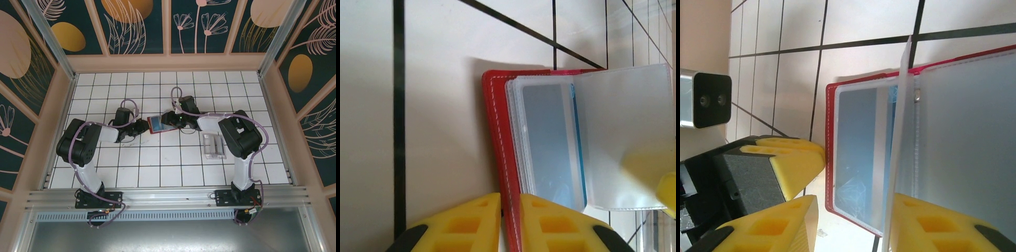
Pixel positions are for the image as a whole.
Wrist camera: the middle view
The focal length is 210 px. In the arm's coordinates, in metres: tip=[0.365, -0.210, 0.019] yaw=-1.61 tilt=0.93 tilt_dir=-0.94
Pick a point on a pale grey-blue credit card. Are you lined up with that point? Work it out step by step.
Pale grey-blue credit card: at (547, 141)
Where the gripper would land if it went straight down: (507, 202)
Error right in the picture ≈ 0.027 m
Error up in the picture ≈ 0.027 m
Picture right, in the arm's axes = (cos(yaw), sin(yaw)) = (cos(-1.61), sin(-1.61)) = (-0.039, -0.999)
Picture up, in the arm's axes = (-sin(yaw), cos(yaw)) = (0.999, -0.039)
Move = error right × picture right + error up × picture up = 0.027 × (-0.039, -0.999) + 0.027 × (0.999, -0.039) = (0.026, -0.028) m
Target = tip + move = (0.365, -0.210) + (0.026, -0.028) = (0.391, -0.238) m
Distance to move = √(0.026² + (-0.028)²) = 0.038 m
Lined up (within 0.02 m)? 0.038 ≥ 0.02, so no
